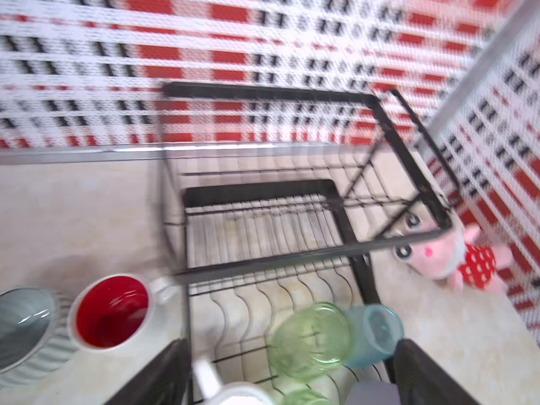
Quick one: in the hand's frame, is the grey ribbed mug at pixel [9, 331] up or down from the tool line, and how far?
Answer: 16.7 cm down.
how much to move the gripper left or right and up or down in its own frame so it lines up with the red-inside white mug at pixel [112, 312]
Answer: 24.3 cm left, 17.9 cm down.
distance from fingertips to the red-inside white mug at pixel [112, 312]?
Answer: 35.3 cm.
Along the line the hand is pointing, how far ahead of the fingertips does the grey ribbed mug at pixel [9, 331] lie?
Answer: 14.5 cm.
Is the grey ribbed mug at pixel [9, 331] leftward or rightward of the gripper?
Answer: Left.
